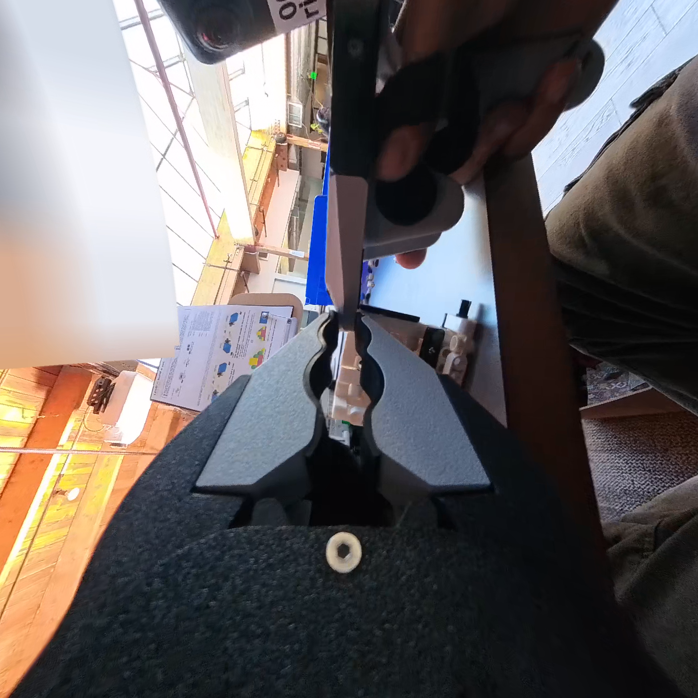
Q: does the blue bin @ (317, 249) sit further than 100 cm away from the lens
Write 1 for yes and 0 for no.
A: 0
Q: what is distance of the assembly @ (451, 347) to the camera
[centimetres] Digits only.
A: 14.1
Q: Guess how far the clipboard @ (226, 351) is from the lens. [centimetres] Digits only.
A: 74.9
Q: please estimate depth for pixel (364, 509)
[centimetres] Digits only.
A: 13.3
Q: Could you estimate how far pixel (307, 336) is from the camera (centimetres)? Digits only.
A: 11.3
